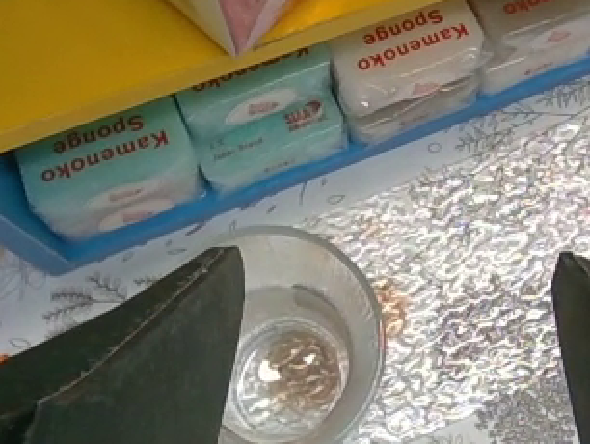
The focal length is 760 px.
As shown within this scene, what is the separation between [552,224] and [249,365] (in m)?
0.166

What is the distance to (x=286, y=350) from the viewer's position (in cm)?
36.7

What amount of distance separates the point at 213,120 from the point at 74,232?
0.083 meters

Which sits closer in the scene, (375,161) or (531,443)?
(531,443)

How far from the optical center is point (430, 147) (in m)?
0.395

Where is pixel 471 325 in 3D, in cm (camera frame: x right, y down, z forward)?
(8.6, 5.0, 36.5)

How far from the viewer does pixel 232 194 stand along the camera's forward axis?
1.249ft

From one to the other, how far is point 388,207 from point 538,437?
5.22 inches

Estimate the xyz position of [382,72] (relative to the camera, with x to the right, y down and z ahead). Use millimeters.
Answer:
(40, -67, 335)

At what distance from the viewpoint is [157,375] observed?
10.6 centimetres

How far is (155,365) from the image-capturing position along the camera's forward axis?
10.5 centimetres

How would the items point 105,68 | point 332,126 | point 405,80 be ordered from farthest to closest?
point 332,126, point 405,80, point 105,68

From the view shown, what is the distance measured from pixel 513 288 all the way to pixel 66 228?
212 mm

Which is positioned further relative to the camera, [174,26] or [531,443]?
[531,443]

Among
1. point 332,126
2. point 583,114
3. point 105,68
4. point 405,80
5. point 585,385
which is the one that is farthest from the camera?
point 583,114

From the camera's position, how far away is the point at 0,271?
0.395 meters

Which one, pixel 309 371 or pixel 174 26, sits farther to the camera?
pixel 309 371

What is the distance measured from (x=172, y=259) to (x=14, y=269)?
0.077m

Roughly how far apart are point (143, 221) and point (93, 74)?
130 mm

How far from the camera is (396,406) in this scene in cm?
35.7

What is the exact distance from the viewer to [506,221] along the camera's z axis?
1.241 feet

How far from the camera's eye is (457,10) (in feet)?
1.117

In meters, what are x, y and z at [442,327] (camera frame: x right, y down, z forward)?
(0.072, 0.051, 0.366)
